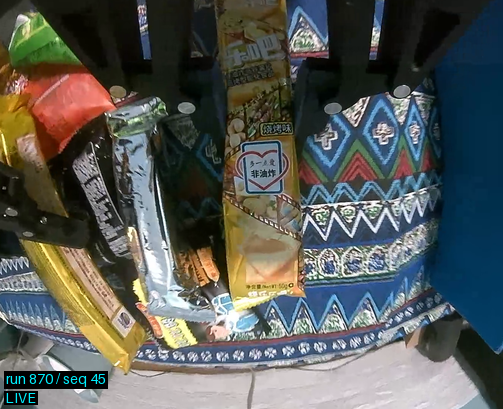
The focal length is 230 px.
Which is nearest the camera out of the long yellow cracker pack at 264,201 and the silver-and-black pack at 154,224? The long yellow cracker pack
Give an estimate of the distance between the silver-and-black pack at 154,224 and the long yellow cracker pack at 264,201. Approximately 6.5 cm
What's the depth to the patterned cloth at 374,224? Approximately 13.8 cm
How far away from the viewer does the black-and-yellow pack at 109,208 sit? Approximately 13.5 cm
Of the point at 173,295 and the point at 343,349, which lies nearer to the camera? The point at 173,295
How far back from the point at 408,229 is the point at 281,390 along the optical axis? Approximately 41.2 cm
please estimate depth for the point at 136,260 Approximately 12.2 cm
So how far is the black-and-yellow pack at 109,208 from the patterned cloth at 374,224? Approximately 17.7 cm
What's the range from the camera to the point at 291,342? Approximately 16.6 cm
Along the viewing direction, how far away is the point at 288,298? Approximately 16.5 cm
